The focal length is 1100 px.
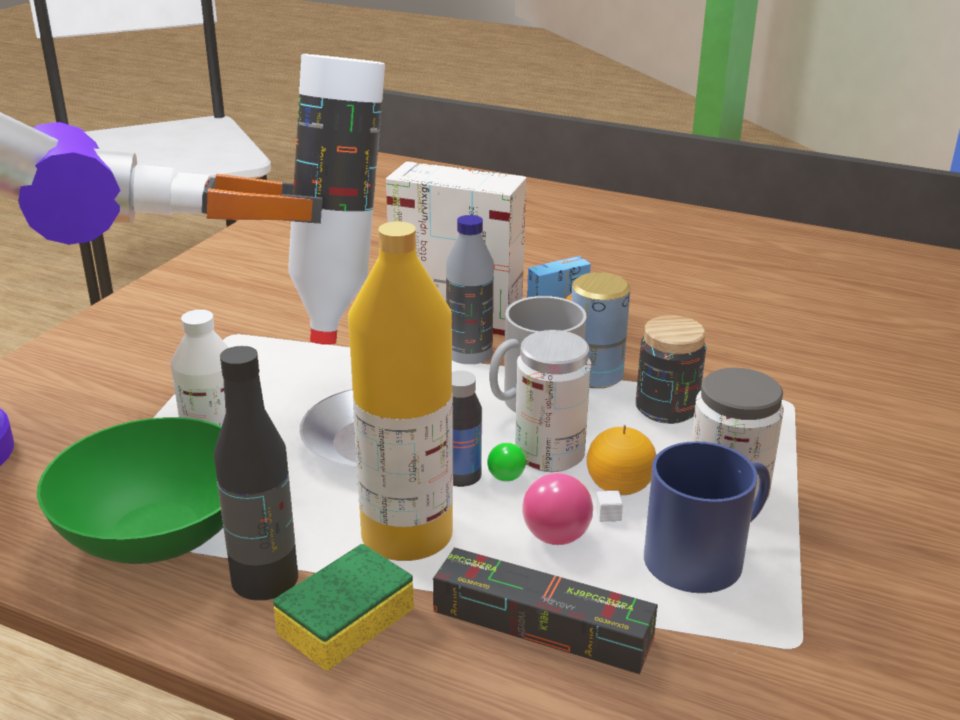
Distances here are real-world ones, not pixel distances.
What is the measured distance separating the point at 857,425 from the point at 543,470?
366mm

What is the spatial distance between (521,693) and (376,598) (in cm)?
14.2

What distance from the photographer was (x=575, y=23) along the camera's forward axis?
5.379 m

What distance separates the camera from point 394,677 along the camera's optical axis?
887mm

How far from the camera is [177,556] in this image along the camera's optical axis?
986 mm

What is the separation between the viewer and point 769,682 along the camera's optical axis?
2.904 feet

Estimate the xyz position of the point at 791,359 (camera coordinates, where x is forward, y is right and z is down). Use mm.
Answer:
(1344, 381, -1)

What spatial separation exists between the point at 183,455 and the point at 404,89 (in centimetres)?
379.8

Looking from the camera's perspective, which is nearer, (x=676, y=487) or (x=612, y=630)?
(x=612, y=630)

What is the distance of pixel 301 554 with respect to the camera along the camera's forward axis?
3.339 feet

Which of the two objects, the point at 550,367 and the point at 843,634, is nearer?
the point at 843,634

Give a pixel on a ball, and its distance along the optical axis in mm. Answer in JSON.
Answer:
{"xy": [557, 509], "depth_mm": 993}

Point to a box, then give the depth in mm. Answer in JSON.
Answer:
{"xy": [546, 609], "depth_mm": 899}

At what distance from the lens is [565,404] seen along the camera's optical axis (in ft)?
3.568

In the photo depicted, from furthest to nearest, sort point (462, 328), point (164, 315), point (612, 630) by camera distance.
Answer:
1. point (164, 315)
2. point (462, 328)
3. point (612, 630)

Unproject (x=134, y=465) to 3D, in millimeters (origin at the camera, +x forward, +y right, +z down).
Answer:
(1090, -343, 105)

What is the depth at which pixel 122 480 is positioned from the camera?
108.2 centimetres

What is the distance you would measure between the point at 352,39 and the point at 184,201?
4.553 metres

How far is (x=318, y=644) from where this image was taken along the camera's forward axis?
88.1 cm
